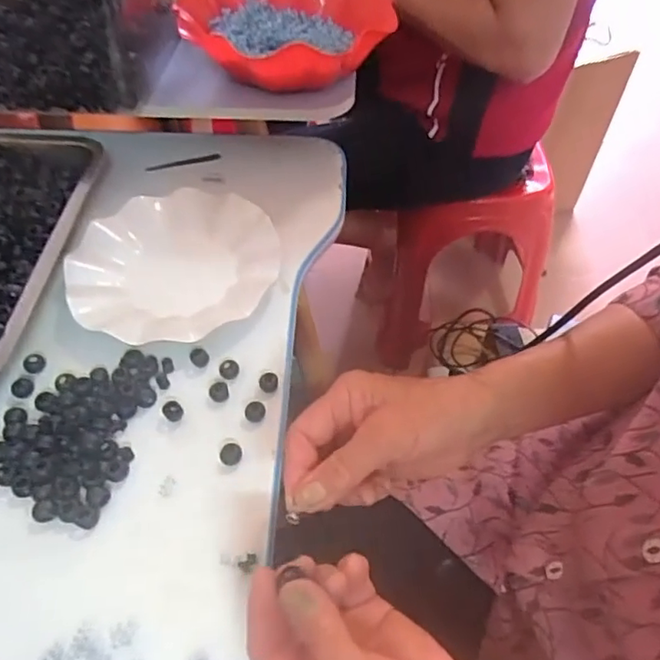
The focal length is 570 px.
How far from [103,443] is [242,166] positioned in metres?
0.334

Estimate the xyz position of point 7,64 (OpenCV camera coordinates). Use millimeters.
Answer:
(-319, -264, 586)

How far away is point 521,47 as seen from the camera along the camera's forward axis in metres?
0.634

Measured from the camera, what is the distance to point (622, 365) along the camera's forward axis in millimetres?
379

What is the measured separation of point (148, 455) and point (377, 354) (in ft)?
2.748

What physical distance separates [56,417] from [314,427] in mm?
213

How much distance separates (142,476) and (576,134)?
3.966 ft

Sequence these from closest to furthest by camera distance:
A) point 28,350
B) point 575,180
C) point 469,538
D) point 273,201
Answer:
1. point 469,538
2. point 28,350
3. point 273,201
4. point 575,180

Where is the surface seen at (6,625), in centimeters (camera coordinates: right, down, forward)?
(-19.7, 18.0, 37.3)

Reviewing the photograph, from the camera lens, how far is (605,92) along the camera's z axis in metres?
1.207

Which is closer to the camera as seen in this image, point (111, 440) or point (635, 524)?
point (635, 524)

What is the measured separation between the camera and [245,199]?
1.870 ft

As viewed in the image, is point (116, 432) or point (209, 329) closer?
point (116, 432)

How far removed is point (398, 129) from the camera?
83.0 cm

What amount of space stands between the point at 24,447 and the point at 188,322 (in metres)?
0.151

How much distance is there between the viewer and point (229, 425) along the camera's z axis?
1.473ft

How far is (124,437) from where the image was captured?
0.445m

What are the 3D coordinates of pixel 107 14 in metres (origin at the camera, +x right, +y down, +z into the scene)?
(-0.199, -0.284, 0.522)

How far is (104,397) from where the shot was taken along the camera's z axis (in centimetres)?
45.5

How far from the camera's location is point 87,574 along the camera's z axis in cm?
38.9

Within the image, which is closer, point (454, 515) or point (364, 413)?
point (364, 413)

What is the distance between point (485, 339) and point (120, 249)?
0.544 m

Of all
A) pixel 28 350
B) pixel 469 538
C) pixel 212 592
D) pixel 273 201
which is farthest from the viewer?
pixel 273 201
